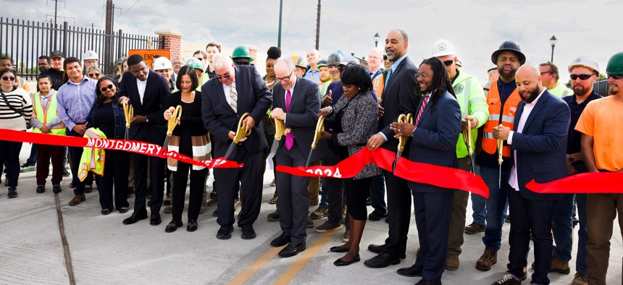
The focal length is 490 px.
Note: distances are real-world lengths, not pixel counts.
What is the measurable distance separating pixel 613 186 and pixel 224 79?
409 centimetres

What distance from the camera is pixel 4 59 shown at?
9250 millimetres

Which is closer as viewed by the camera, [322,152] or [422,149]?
[422,149]

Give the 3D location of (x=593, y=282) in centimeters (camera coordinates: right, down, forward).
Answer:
(242, 120, 423)

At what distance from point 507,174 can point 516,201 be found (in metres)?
0.29

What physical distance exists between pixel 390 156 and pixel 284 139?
133 cm

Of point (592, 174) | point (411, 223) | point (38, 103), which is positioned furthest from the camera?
point (38, 103)

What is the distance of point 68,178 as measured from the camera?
29.8 feet

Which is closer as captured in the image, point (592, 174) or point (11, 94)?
point (592, 174)

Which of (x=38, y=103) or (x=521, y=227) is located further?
(x=38, y=103)

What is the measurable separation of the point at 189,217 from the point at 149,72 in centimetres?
201

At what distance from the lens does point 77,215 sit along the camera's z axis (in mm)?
6742

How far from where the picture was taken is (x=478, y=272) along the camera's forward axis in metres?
4.90

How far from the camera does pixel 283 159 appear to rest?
5.56m

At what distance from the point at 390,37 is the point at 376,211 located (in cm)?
269

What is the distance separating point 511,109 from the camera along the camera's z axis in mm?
4871

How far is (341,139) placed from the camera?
16.3ft

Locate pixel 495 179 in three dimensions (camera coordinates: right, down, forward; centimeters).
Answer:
(192, 38, 515)

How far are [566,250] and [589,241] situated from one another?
0.63 meters

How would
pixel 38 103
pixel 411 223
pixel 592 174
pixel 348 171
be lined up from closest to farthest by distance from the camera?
pixel 592 174 → pixel 348 171 → pixel 411 223 → pixel 38 103

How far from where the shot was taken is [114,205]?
7395 mm

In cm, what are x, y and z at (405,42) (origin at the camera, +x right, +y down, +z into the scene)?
(97, -103, 507)

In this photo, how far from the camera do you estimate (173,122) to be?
5965mm
